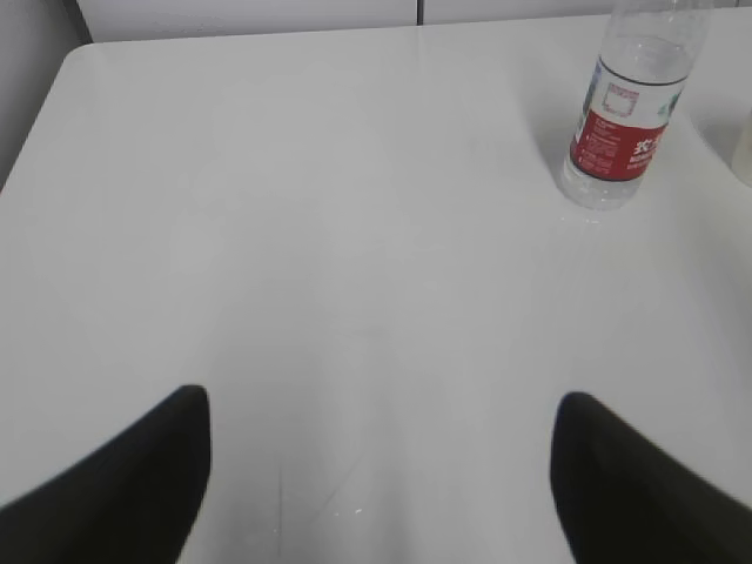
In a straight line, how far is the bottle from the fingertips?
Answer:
34.4 centimeters
